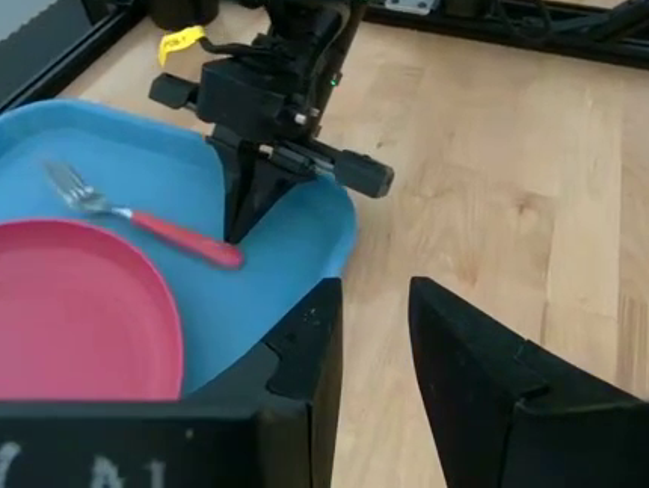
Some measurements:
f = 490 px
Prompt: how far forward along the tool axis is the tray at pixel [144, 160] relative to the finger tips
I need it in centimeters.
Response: 32.7 cm.

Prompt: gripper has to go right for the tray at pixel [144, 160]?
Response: No.

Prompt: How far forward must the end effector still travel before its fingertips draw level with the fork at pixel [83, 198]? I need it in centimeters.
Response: 28.8 cm.

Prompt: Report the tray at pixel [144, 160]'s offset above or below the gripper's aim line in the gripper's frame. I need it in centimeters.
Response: Down: 4.2 cm.

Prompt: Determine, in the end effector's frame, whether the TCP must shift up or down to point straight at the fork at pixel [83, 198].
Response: Down.

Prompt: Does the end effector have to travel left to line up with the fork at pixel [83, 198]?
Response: Yes.

